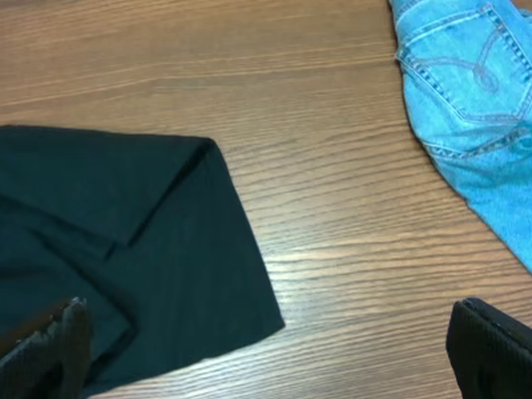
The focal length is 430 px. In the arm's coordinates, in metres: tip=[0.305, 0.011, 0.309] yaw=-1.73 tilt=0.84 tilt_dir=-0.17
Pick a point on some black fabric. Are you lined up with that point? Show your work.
Black fabric: at (11, 218)
Where the gripper would land if lowered vertically: (267, 345)
Error right in the picture ≈ -0.261 m
Error up in the picture ≈ 0.116 m
Picture right, in the arm's axes = (cos(yaw), sin(yaw)) = (cos(-1.73), sin(-1.73)) = (-0.159, -0.987)
Picture up, in the arm's axes = (-sin(yaw), cos(yaw)) = (0.987, -0.159)
Move = error right × picture right + error up × picture up = -0.261 × (-0.159, -0.987) + 0.116 × (0.987, -0.159) = (0.156, 0.239) m
New position = tip + move = (0.305, 0.011) + (0.156, 0.239) = (0.461, 0.250) m
Distance to move = √(0.156² + 0.239²) = 0.285 m
Lined up (within 0.02 m)? 0.285 ≥ 0.02, so no
